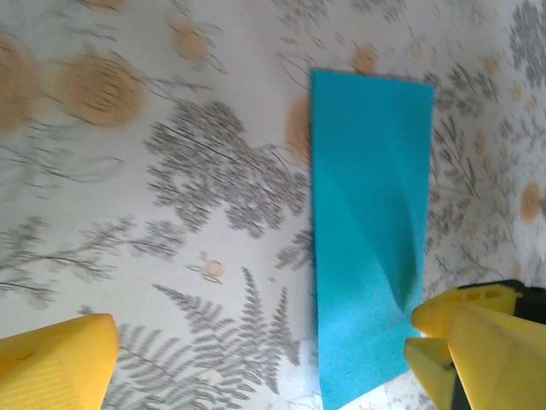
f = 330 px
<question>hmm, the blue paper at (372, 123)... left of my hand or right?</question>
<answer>Right</answer>
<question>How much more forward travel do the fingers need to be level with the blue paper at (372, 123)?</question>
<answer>5.2 in</answer>
